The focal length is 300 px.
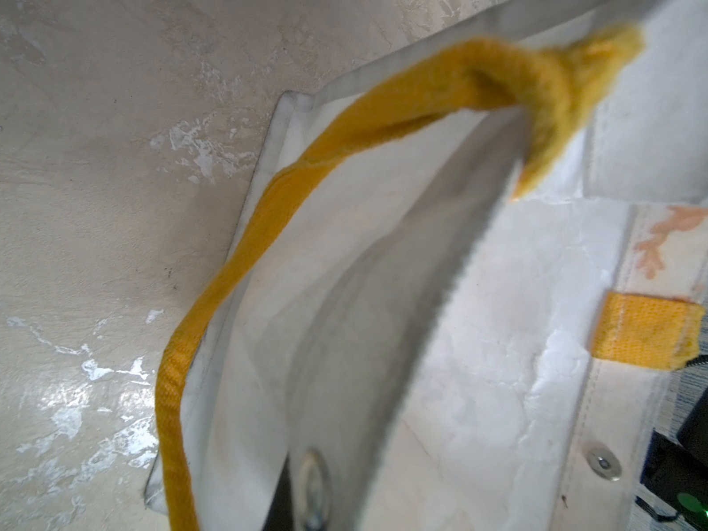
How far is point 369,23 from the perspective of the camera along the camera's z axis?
0.27 meters

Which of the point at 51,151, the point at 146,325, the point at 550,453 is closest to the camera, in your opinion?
the point at 51,151

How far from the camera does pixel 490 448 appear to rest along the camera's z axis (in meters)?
0.25

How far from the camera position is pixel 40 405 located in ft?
0.56

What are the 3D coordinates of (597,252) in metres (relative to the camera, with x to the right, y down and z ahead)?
(0.150, -0.008, 0.207)

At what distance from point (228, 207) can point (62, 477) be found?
0.688 ft

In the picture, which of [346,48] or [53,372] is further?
[346,48]

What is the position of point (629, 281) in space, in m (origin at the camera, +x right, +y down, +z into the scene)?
(0.162, 0.009, 0.201)

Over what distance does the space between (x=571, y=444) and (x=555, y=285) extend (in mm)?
106

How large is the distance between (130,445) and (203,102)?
244mm

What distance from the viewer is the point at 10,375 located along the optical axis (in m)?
0.16

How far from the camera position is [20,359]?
161 millimetres

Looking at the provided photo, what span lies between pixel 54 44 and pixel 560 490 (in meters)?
0.42

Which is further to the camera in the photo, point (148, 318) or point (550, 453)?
point (550, 453)

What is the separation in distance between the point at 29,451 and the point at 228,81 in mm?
273

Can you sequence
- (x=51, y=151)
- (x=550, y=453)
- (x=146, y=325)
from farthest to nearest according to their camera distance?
(x=550, y=453), (x=146, y=325), (x=51, y=151)

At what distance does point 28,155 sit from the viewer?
0.15 metres

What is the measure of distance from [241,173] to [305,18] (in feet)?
0.43

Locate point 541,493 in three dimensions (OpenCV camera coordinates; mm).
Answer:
(130, 151, 233)

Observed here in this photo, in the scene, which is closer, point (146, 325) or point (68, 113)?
point (68, 113)

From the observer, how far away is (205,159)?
208mm

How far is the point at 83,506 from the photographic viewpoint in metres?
0.19

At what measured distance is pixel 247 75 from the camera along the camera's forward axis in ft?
0.71
